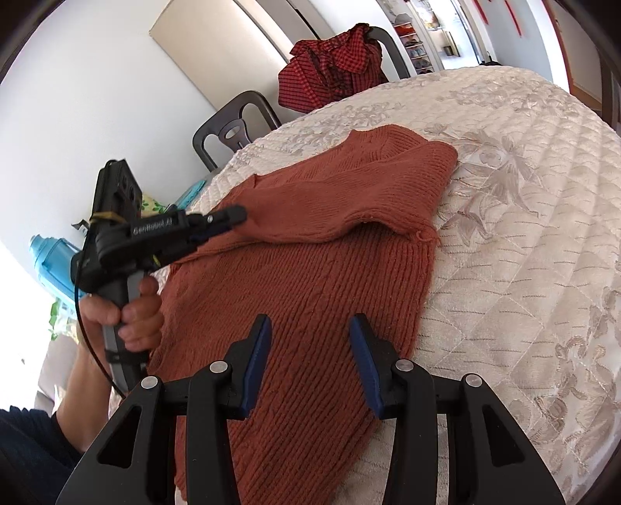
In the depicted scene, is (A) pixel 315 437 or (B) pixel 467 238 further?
(B) pixel 467 238

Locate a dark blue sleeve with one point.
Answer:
(27,446)

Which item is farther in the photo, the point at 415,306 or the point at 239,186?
the point at 239,186

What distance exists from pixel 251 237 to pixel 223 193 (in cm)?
28.8

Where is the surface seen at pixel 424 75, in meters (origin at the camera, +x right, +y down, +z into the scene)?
(0.226, -0.361, 0.323)

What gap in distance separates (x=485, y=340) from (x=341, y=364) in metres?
0.068

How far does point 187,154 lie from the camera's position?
3.062ft

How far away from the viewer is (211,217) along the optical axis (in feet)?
0.590

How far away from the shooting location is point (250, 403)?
0.067m

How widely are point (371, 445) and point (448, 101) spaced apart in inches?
13.78

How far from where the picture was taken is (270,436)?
95 millimetres

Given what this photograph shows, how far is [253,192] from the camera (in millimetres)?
229

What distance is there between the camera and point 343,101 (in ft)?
1.433

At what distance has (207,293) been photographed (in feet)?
0.692

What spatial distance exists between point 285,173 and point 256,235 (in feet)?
0.445

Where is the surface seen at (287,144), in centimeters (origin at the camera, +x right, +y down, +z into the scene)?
(-4.0, -21.5, 40.8)

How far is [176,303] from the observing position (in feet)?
0.771
